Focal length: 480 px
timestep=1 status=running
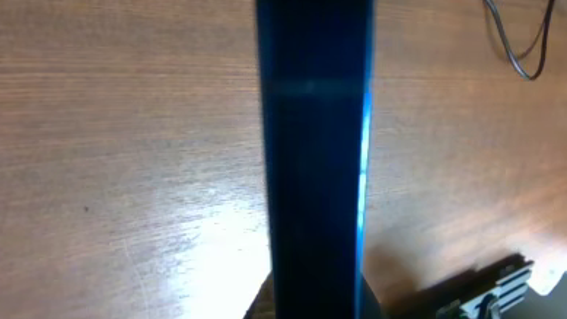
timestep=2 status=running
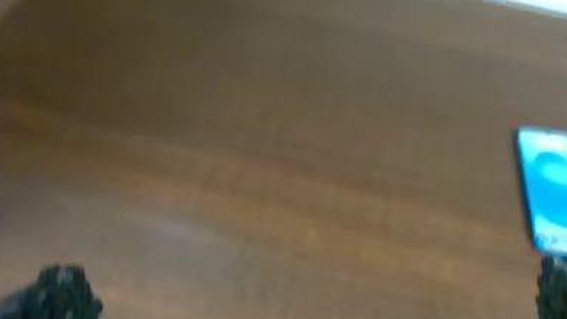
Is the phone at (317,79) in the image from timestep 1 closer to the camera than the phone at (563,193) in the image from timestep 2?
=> yep
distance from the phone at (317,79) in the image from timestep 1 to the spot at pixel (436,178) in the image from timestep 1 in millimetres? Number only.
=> 428
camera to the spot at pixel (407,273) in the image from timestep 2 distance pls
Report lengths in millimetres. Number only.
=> 456
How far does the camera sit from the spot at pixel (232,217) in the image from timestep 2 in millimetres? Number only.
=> 489
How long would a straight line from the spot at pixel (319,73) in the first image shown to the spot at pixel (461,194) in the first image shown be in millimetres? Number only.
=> 480
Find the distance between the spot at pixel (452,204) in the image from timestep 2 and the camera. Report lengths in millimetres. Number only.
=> 499
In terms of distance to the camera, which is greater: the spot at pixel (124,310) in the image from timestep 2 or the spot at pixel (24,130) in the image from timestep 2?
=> spot at pixel (24,130) in the image from timestep 2
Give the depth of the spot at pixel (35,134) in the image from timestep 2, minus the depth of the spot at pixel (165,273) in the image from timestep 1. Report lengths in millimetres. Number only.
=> 233
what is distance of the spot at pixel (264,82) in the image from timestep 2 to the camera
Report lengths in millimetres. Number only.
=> 598
